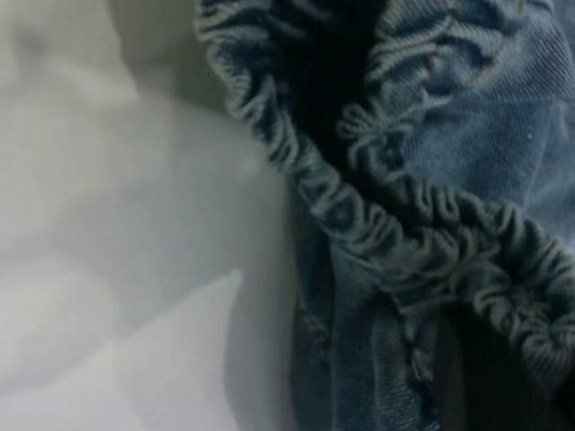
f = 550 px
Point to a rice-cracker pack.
I don't see any rice-cracker pack in this image.
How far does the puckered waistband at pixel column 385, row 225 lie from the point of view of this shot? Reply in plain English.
Seen from the camera, the puckered waistband at pixel column 385, row 225 lies at a depth of 121 mm.
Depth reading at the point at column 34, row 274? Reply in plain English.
The point at column 34, row 274 sits 126 mm from the camera.
